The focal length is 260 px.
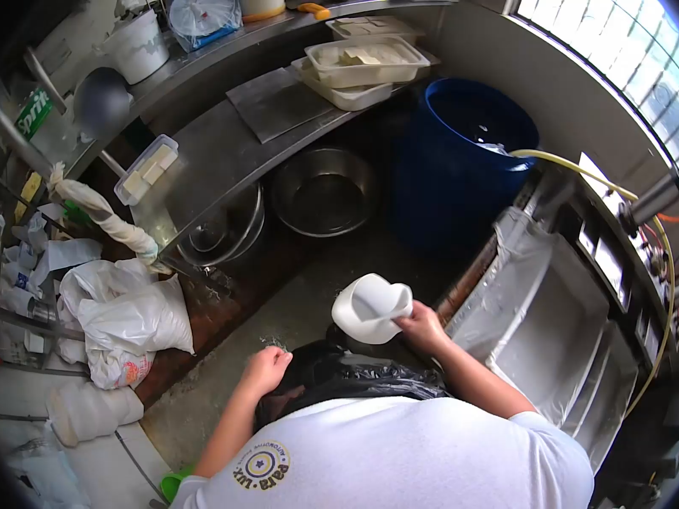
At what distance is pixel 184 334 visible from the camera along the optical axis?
1.203 m

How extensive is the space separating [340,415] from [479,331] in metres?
0.519

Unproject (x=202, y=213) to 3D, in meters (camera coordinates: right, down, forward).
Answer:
(-0.465, -0.139, 0.795)

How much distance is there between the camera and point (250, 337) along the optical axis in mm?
1404

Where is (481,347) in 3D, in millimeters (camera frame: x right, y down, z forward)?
(350, 230, 550)

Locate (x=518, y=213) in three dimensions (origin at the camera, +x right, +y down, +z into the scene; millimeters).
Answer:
(622, -147, 752)

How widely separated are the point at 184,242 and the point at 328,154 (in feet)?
2.920

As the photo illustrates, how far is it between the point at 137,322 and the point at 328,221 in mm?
1265

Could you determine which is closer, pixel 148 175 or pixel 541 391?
pixel 541 391

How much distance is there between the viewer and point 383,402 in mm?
279

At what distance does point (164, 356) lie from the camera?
1.204 m

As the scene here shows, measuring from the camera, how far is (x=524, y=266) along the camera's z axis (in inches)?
26.32

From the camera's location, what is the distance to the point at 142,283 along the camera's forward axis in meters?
1.132

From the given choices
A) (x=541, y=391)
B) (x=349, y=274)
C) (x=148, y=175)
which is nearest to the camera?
(x=541, y=391)

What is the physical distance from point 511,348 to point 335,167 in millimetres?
1260

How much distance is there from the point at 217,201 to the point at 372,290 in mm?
582

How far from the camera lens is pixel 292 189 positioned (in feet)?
4.913

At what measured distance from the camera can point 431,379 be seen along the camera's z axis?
46.0 cm

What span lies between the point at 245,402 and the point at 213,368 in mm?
1193

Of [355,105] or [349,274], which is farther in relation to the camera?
[349,274]

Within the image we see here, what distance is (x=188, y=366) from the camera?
1350 mm

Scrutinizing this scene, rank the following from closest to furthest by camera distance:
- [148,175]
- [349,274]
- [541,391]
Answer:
[541,391] < [148,175] < [349,274]
